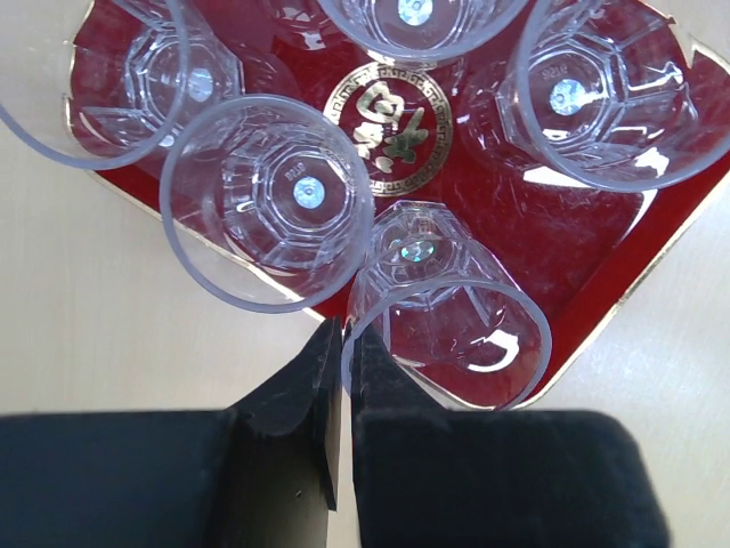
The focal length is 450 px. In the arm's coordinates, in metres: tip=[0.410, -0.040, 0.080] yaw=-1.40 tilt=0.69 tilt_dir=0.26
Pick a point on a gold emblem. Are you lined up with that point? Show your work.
Gold emblem: at (394, 111)
Spot straight below the gripper: (365, 288)
Offset right in the picture ≈ 0.012 m
Offset up in the picture ≈ 0.078 m
Picture right, in the arm's axes = (cos(yaw), sin(yaw)) = (cos(-1.40), sin(-1.40)) = (0.170, -0.985)
Picture up, in the arm's axes = (-sin(yaw), cos(yaw)) = (0.985, 0.170)
Move = offset right × picture right + offset up × picture up = 0.012 × (0.170, -0.985) + 0.078 × (0.985, 0.170) = (0.079, 0.001) m
Target = tip + move = (0.410, -0.040) + (0.079, 0.001) = (0.489, -0.039) m
Length of the move = √(0.079² + 0.001²) = 0.079 m
Lined up (within 0.02 m)? 0.079 ≥ 0.02, so no
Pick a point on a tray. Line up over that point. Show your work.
Tray: at (576, 244)
Spot straight below the gripper: (365, 288)
Offset right in the picture ≈ 0.093 m
Offset up in the picture ≈ 0.022 m
Picture right, in the arm's axes = (cos(yaw), sin(yaw)) = (cos(-1.40), sin(-1.40)) = (0.170, -0.985)
Picture up, in the arm's axes = (-sin(yaw), cos(yaw)) = (0.985, 0.170)
Move = offset right × picture right + offset up × picture up = 0.093 × (0.170, -0.985) + 0.022 × (0.985, 0.170) = (0.037, -0.088) m
Target = tip + move = (0.410, -0.040) + (0.037, -0.088) = (0.447, -0.128) m
Length of the move = √(0.037² + (-0.088)²) = 0.095 m
Lined up before the move (within 0.02 m)? 0.095 ≥ 0.02, so no
